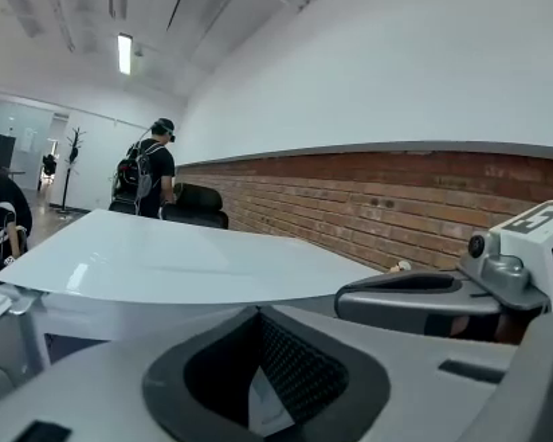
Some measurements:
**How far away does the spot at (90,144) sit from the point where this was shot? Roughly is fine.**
2.9 meters

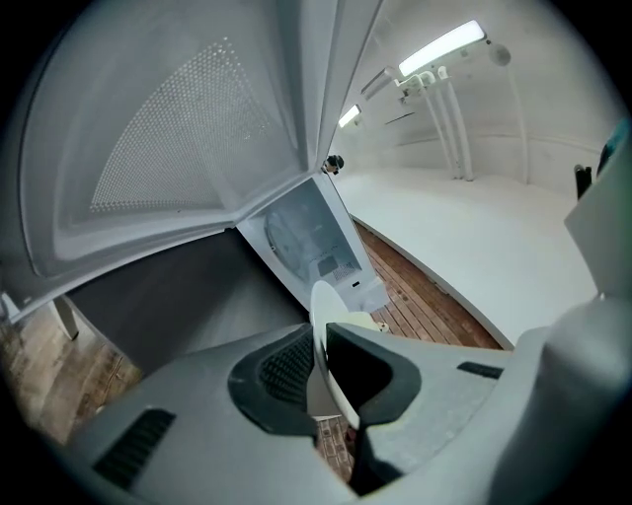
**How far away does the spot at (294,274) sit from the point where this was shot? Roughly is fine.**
0.4 meters

